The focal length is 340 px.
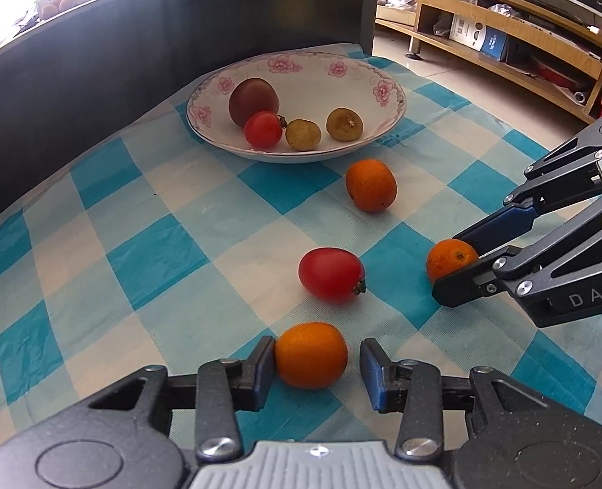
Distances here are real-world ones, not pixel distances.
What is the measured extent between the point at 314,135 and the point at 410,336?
0.512ft

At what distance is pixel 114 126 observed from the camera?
0.27 m

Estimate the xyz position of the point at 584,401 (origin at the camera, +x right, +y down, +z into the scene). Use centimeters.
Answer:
(16.3, 8.8, 12.9)

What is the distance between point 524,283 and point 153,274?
7.71 inches

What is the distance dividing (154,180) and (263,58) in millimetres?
174

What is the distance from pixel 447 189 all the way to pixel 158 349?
223 millimetres

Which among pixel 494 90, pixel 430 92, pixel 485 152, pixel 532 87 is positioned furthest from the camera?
pixel 494 90

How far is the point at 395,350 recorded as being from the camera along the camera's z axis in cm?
16.4

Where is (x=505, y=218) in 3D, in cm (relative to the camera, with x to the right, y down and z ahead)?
(10.9, -1.5, 15.9)

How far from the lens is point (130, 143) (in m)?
0.27

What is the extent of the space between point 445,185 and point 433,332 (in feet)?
0.40

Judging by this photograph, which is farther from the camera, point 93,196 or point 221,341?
point 93,196

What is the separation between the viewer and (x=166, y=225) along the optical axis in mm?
222

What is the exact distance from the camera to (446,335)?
16.7cm

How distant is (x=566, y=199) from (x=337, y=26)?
0.34 meters

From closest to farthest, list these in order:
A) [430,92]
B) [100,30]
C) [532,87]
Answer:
[100,30] < [430,92] < [532,87]

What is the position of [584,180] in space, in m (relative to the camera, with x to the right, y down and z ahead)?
(0.140, -0.035, 0.124)

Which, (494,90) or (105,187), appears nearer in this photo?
(105,187)

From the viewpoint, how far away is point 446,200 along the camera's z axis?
230 mm

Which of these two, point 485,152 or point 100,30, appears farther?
point 485,152

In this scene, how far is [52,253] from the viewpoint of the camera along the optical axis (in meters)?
0.21

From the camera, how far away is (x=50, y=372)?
0.496 ft

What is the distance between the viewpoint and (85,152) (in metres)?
0.26
